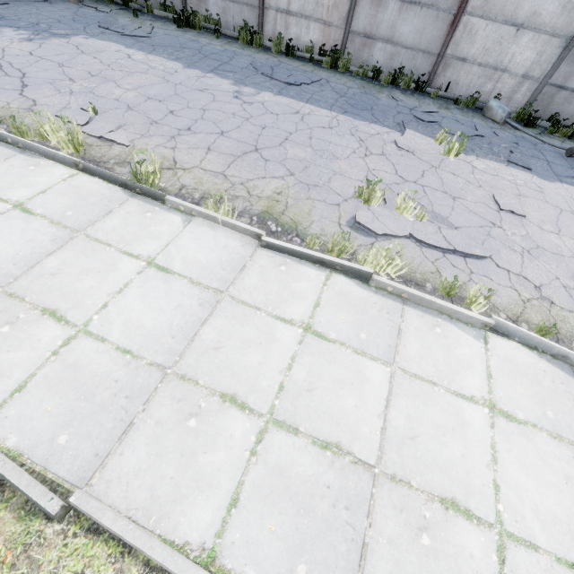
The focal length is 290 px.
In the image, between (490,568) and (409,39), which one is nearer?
(490,568)

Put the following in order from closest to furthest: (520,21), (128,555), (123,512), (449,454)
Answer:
(128,555), (123,512), (449,454), (520,21)

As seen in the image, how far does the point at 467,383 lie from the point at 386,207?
296 centimetres

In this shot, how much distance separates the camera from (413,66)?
9.23 metres

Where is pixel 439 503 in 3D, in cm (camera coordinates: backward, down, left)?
(-231, 174, -123)

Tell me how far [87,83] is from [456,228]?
8.01m

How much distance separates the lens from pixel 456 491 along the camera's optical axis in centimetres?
238

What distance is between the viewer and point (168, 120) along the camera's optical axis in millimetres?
5664

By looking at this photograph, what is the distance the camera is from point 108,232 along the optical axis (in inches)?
142

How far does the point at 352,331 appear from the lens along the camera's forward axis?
321 cm

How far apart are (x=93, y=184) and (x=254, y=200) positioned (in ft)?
7.59

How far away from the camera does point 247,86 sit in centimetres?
741

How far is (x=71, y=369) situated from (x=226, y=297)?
5.07ft

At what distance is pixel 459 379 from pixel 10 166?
21.3 feet

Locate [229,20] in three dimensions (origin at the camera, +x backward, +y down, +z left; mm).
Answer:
(-10203, -9486, 2057)

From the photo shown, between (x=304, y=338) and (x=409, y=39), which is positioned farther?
(x=409, y=39)

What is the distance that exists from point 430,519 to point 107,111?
25.2ft

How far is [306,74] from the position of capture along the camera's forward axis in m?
8.48

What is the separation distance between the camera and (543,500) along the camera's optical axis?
243cm

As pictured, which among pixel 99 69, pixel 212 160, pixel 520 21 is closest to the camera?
pixel 212 160

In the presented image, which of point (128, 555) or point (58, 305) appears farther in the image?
point (58, 305)

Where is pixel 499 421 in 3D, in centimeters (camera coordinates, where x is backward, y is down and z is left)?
(-280, 132, -207)

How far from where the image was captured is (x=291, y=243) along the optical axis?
13.0 feet
